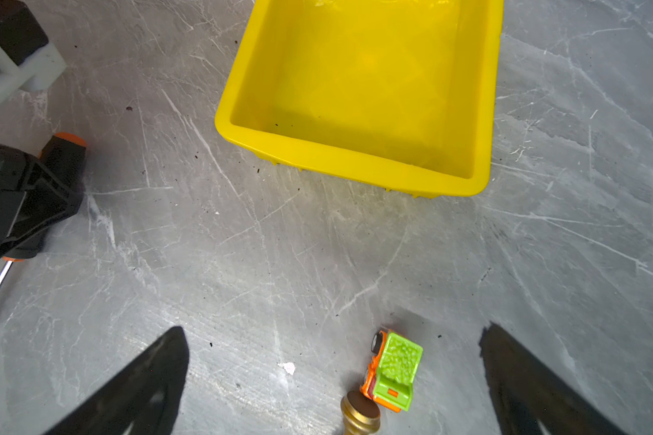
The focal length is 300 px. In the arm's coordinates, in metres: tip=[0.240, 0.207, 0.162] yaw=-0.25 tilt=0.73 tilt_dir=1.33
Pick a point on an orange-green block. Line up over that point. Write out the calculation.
Orange-green block: pixel (392, 369)
Spot straight below the gripper: (339, 296)
Error right in the image ≈ 0.036 m
Error up in the image ≈ -0.041 m
Image right, in the arm's axes = (cos(yaw), sin(yaw)) = (cos(-0.25), sin(-0.25)) = (0.969, -0.247)
Image up, in the arm's axes = (-sin(yaw), cos(yaw)) = (0.247, 0.969)
Move = error right × image right + error up × image up = 0.036 × (0.969, -0.247) + (-0.041) × (0.247, 0.969) = (0.025, -0.049) m
Target = tip + move = (0.240, 0.207) + (0.025, -0.049) = (0.265, 0.158) m
Distance to move = √(0.025² + (-0.049)²) = 0.055 m
Lined up already (within 0.02 m)? 0.055 ≥ 0.02, so no
